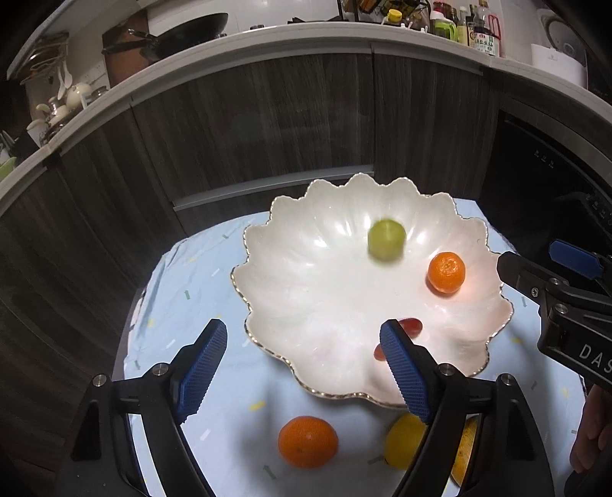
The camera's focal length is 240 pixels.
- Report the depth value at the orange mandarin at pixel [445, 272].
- Its depth is about 21.4 cm.
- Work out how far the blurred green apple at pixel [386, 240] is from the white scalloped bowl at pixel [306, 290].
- Estimated: 11.0 cm.
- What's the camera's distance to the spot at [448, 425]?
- 4.5 cm or so.
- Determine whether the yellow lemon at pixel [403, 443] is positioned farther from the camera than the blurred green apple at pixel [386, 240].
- no
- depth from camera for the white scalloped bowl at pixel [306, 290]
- It's about 26.5 cm away.
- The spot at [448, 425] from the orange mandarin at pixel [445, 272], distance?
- About 20.3 cm.
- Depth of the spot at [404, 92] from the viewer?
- About 42.5 cm from the camera.
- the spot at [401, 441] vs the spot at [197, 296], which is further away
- The spot at [197, 296], I'd say.
